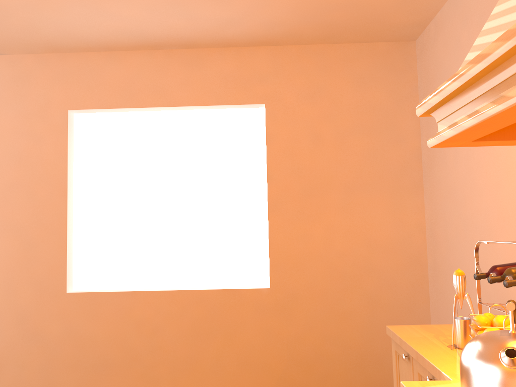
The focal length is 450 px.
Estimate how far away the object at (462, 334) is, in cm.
163.4
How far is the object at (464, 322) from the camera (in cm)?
165.5
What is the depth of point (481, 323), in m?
1.435
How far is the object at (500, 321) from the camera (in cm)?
142.9
